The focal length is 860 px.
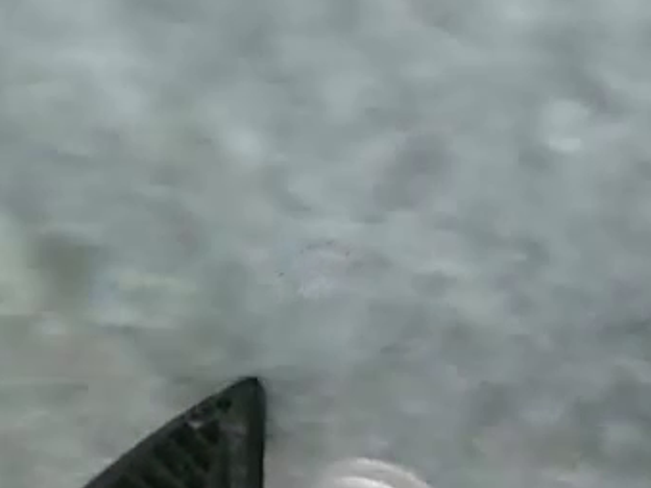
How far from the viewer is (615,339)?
126 millimetres

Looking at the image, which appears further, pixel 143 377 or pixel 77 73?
pixel 143 377

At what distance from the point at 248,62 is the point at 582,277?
5.5cm

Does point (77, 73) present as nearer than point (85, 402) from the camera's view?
Yes

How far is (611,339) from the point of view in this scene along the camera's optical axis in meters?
0.126

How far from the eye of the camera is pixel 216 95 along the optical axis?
110mm

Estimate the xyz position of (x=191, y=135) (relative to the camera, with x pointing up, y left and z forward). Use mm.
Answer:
(14, 17, 112)

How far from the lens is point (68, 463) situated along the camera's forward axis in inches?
5.32

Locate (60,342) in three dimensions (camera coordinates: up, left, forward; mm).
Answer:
(-14, 39, 127)

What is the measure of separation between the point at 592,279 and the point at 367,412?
3.9 cm

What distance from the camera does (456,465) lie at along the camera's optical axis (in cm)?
13.3

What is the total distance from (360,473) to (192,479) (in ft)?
0.112

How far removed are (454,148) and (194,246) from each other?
0.123 ft

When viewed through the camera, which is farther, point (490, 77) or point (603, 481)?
point (603, 481)

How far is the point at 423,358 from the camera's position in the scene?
0.127m

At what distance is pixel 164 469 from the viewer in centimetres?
10.9

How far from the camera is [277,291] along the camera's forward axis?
12.2cm

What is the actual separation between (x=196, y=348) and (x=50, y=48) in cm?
4.6

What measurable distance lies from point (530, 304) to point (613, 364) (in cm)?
1.7

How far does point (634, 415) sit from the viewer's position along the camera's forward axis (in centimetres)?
13.1

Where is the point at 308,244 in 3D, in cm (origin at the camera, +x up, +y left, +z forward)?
(0.0, 0.2, 12.0)
